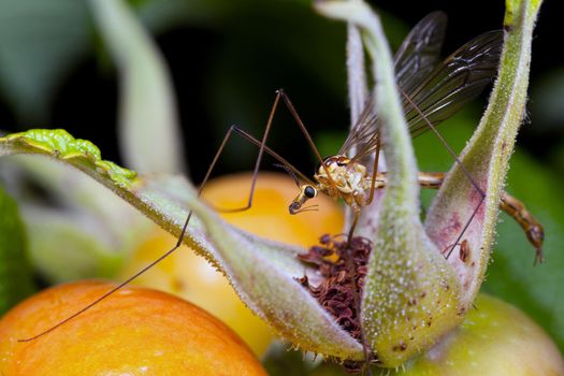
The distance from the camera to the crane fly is 109 mm.
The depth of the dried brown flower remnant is 97 mm.
